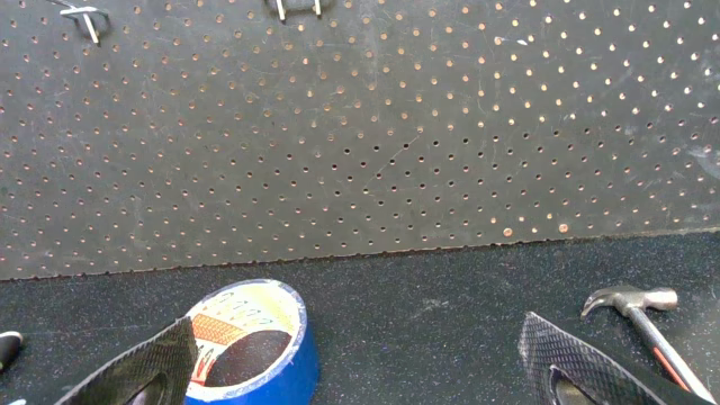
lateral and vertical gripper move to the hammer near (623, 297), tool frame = Right: 0.189 meters / down: 0.109 meters.
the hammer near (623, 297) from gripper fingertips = 0.255 meters.
